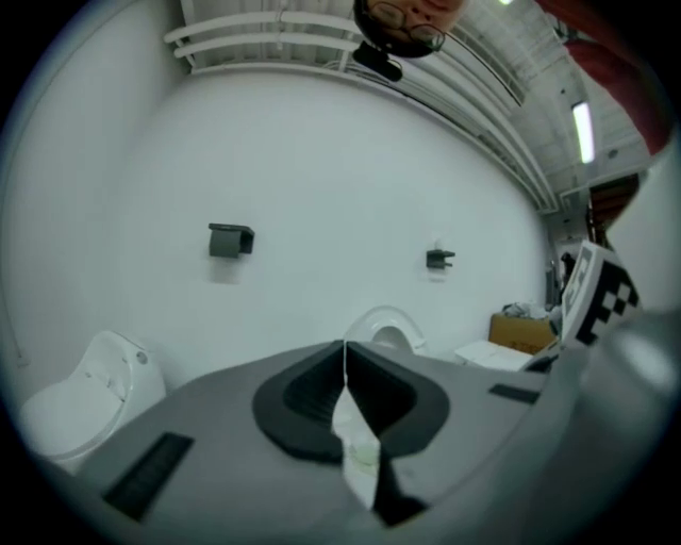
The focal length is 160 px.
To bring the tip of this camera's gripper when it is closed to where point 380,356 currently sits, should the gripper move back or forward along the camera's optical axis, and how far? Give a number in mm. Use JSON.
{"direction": "back", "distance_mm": 24}

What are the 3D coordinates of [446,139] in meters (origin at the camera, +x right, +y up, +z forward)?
(1.030, 1.294, 1.153)

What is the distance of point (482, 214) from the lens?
1.203 meters

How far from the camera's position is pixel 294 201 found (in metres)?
0.739

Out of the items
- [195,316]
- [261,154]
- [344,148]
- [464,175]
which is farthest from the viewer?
[464,175]

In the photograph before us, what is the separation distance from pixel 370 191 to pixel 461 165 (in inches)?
46.32

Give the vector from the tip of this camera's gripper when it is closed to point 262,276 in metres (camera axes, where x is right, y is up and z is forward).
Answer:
(-0.368, 0.027, 0.566)

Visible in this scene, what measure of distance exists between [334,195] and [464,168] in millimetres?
1428

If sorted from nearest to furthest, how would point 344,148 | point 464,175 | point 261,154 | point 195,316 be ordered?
point 195,316 < point 261,154 < point 344,148 < point 464,175

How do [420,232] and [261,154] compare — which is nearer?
[261,154]

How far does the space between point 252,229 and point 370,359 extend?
0.776 meters

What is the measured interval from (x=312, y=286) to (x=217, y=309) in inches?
17.84

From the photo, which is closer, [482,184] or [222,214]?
[222,214]

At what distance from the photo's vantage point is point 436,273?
3.148 feet

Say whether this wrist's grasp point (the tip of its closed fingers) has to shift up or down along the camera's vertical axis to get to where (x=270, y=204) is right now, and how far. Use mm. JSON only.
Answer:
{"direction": "up", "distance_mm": 372}

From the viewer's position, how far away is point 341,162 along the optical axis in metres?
0.823

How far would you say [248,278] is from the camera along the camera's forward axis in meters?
0.659

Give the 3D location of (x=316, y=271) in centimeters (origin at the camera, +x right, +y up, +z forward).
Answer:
(-12.1, -0.7, 74.5)

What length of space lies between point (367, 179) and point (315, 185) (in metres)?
0.316

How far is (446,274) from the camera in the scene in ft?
3.235

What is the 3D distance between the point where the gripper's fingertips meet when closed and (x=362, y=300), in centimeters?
70.2

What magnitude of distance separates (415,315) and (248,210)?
106.8 cm

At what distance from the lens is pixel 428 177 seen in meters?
1.011

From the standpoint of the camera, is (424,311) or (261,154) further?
(424,311)

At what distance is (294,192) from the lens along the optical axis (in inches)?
29.21

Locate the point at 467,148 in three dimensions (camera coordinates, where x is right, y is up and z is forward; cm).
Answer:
(141.8, 138.3, 126.5)

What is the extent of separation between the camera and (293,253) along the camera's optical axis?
2.368 ft
